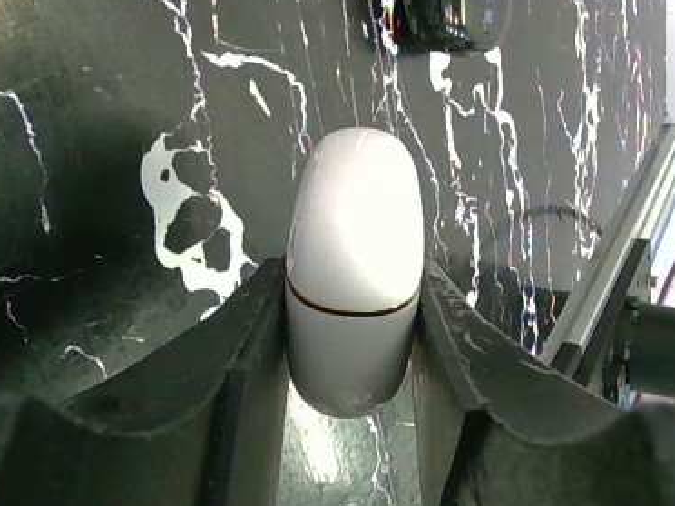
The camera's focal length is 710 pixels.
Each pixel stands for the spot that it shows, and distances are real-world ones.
[request] What's the length of the vector from pixel [29, 77] to pixel [48, 363]?
[reply] ~51 mm
[request] Find the distance between pixel [48, 363] and the camera.
[reply] Somewhere near 131 mm.
[request] Can you estimate how far pixel [238, 486] is from pixel [97, 15]?
[reply] About 92 mm apart.
[request] Tell me how far it is between pixel [423, 0] and pixel [325, 200].
[reply] Roughly 118 mm in a straight line.
[request] Pixel [97, 15] and pixel [238, 486]: which one is nearer to the camera?
[reply] Pixel [238, 486], it seems.
[request] depth from camera for pixel [423, 0]
[reply] Depth: 209 mm.
[request] Check whether the distance from the camera to pixel [29, 77] exceeds 70 mm. (yes/no)
[reply] Yes.
[request] So how far away from us is pixel [325, 200] in this picture?
[reply] Maybe 117 mm.
